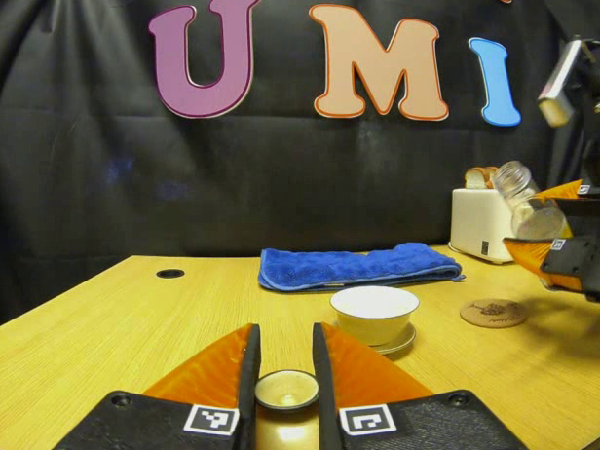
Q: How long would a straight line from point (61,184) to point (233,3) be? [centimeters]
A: 57.9
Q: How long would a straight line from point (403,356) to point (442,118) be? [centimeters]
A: 63.1
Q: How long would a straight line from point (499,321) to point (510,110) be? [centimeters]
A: 71.2
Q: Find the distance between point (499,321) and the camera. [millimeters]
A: 313
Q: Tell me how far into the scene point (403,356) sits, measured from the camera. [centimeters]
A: 27.9
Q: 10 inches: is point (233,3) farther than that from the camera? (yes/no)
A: yes
